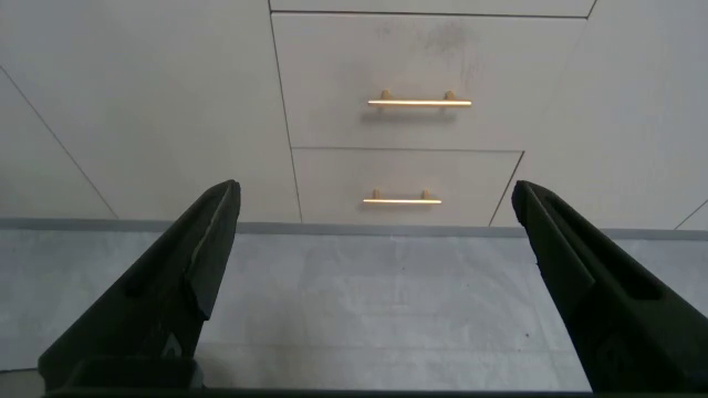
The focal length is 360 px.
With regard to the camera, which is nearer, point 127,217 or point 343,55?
point 343,55

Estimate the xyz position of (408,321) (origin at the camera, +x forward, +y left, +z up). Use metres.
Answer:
(0.715, -0.110, -0.244)

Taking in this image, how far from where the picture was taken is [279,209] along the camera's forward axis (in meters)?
0.79

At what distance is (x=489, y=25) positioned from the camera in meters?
0.48

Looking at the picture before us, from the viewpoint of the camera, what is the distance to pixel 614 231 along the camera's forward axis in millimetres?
858

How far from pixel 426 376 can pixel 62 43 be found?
2.543ft

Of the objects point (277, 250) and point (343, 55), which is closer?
point (343, 55)

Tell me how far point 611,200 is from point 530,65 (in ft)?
1.40

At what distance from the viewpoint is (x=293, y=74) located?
1.762ft

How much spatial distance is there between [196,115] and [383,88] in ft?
1.01

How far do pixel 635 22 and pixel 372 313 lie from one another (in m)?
0.62

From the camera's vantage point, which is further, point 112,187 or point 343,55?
point 112,187

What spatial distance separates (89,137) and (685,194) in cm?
116.7

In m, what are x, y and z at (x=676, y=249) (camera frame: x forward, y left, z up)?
(0.860, -0.770, -0.124)

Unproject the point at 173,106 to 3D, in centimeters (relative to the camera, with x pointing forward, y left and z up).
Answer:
(58.3, 29.0, 14.7)

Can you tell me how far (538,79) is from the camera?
54.5cm

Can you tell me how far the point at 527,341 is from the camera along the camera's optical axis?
2.312ft

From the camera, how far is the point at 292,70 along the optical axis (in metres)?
0.53

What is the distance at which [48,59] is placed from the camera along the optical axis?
519mm

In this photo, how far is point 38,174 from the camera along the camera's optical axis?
70.5 cm

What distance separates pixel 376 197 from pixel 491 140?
247 millimetres
